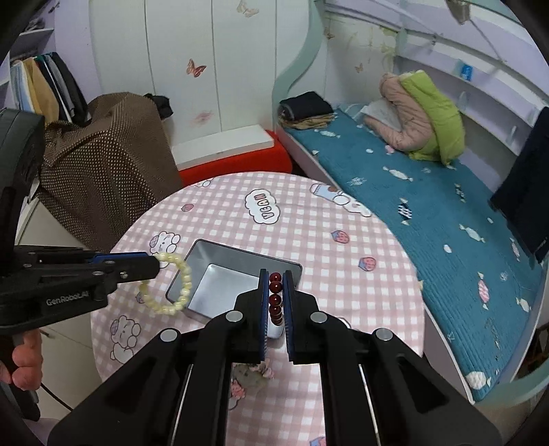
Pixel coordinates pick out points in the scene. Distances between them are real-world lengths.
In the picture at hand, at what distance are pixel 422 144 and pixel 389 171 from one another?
1.138 feet

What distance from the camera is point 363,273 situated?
0.301 meters

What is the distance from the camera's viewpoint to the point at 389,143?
44.64 inches

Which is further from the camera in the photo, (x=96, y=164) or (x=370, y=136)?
(x=370, y=136)

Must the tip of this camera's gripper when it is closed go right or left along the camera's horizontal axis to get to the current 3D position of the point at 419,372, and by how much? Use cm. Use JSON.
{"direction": "right", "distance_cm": 4.3}

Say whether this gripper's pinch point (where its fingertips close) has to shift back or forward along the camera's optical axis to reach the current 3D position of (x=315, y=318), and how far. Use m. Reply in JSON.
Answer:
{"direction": "back", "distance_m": 0.056}

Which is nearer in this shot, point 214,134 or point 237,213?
point 237,213

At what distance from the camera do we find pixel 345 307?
26.7 cm

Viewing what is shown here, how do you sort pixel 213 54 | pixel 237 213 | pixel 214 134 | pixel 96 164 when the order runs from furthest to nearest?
pixel 214 134
pixel 213 54
pixel 96 164
pixel 237 213

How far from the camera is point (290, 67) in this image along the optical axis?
1.142 metres

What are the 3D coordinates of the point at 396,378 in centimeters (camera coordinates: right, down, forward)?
(3.5, 4.4, 4.0)

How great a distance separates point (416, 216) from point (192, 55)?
1466mm

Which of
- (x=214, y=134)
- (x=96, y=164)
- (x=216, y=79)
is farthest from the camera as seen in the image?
(x=214, y=134)

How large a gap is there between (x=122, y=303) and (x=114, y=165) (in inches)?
19.57

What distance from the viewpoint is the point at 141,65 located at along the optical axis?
0.804 meters

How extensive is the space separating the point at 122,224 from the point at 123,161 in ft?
0.859

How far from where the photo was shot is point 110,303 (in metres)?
0.263

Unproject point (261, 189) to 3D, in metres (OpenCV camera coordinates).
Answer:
(-0.026, -0.070, 0.434)

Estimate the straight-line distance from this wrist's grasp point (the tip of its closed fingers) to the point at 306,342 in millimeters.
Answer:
64

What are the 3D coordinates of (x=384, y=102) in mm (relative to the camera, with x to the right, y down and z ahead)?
(745, -816, 1118)

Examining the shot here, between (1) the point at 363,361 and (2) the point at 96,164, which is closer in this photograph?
(1) the point at 363,361

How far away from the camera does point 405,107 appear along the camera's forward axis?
95.0 cm

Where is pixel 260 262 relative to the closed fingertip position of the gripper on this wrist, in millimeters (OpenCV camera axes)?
(-17, 12, 134)

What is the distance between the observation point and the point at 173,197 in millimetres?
429

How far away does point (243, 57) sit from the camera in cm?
102.0

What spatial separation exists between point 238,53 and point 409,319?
1.469 m

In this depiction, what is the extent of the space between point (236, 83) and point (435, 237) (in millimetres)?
1392
